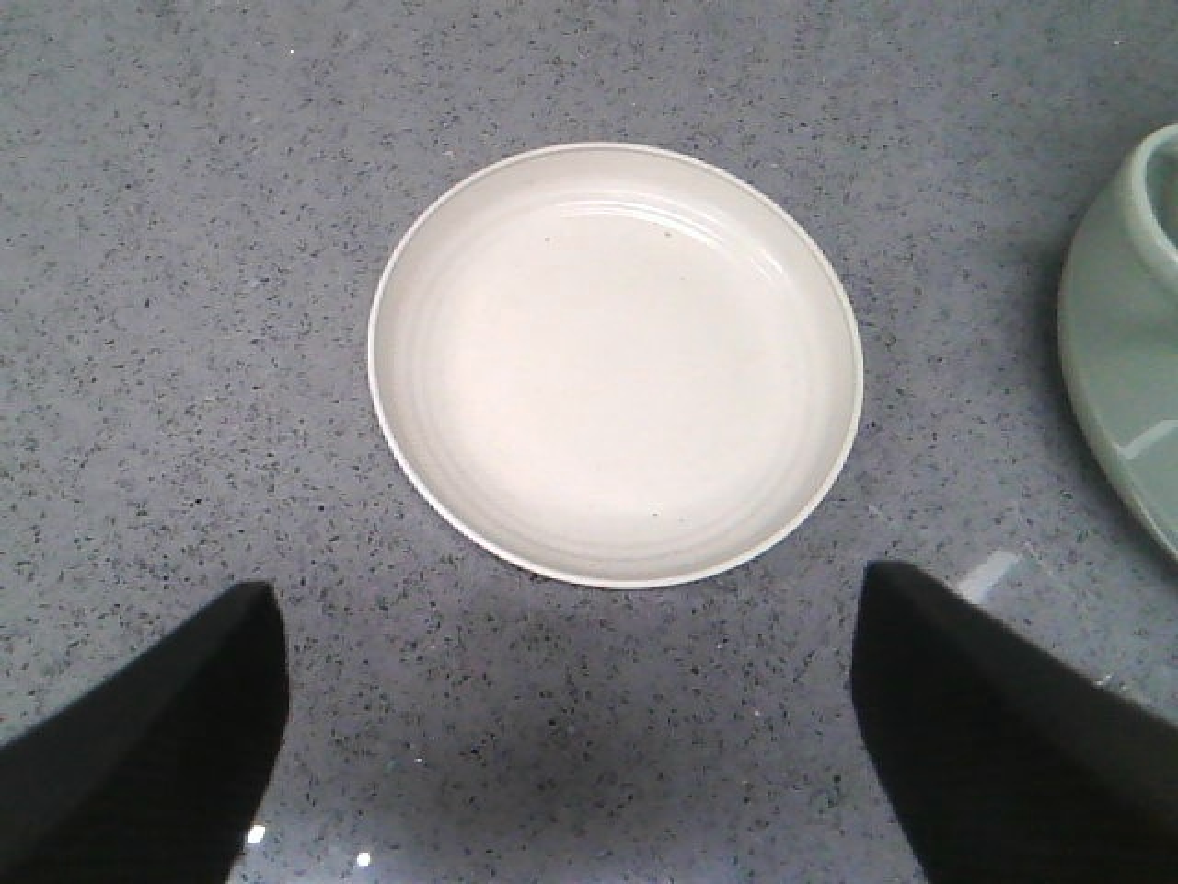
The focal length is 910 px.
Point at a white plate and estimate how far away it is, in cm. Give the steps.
Pixel: (615, 358)
Edge pixels: (369, 365), (860, 365)
Size in the image = 860 − 369 = 491 px
Physical size ≈ 19.3 cm
Distance from the camera = focal length × physical size ÷ size in the image = 910 × 19.3 ÷ 491 = 35.8 cm
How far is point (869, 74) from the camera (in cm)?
46.8
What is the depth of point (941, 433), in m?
0.386
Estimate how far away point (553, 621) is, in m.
0.341
